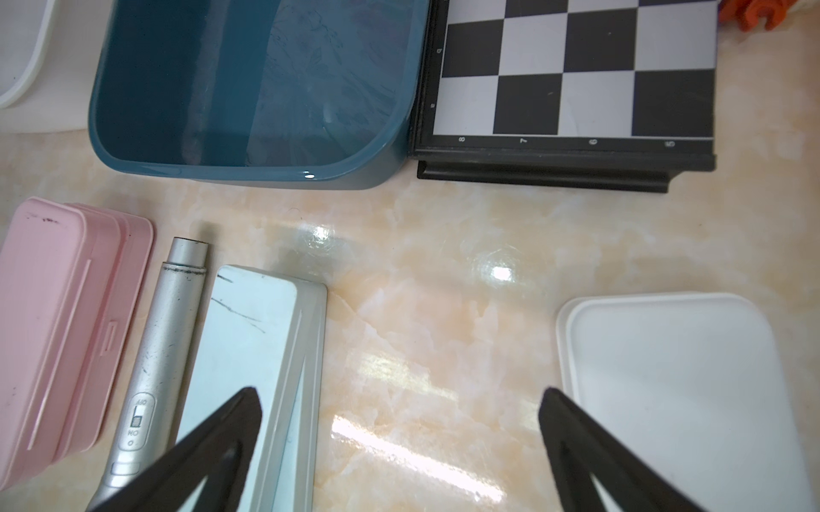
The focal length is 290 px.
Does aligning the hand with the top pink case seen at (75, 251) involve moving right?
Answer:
no
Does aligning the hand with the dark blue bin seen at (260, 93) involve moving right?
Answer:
no
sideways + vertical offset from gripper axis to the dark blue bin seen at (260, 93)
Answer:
left: 13.0 cm; up: 8.7 cm
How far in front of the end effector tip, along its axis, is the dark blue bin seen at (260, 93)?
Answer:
22.8 cm
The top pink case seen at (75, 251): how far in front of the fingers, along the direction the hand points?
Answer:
13.0 cm
